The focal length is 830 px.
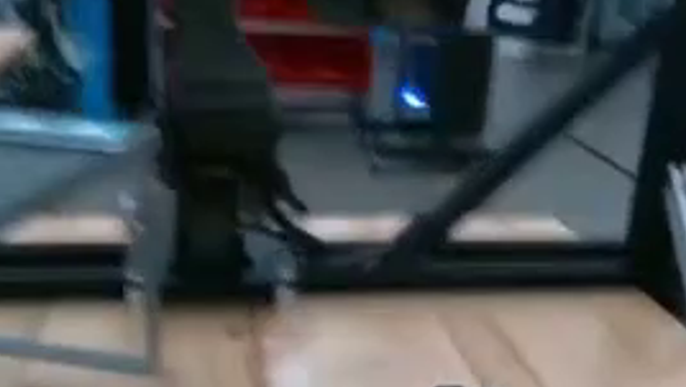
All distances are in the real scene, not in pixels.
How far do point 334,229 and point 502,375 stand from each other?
0.945ft

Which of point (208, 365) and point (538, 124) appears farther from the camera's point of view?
point (538, 124)

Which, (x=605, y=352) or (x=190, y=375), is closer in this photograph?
(x=190, y=375)

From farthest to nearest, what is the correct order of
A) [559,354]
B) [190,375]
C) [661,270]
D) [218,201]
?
[661,270], [218,201], [559,354], [190,375]

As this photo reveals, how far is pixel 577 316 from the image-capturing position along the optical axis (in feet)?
2.10

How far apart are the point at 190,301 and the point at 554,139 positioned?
1.012 ft

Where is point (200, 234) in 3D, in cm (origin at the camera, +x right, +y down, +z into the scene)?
(-10.4, 3.2, 62.2)

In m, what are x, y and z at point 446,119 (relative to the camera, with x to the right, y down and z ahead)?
(0.501, -0.345, 3.993)

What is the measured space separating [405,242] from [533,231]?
0.633 ft

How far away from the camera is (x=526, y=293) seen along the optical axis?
0.68 m

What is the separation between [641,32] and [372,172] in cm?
299.7

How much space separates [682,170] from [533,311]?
0.17m

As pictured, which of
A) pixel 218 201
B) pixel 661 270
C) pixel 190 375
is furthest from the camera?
pixel 661 270

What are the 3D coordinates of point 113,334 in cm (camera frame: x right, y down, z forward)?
(-15.5, 9.7, 56.9)

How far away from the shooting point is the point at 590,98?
25.50 inches

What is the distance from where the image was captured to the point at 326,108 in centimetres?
412.0

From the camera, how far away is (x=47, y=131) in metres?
0.46

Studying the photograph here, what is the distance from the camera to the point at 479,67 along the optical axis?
3.92m

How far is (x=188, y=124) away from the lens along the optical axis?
0.58m

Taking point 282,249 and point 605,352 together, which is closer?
point 605,352

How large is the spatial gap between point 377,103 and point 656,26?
11.375ft

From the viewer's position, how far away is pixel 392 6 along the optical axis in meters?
0.29

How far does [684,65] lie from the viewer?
64.3cm
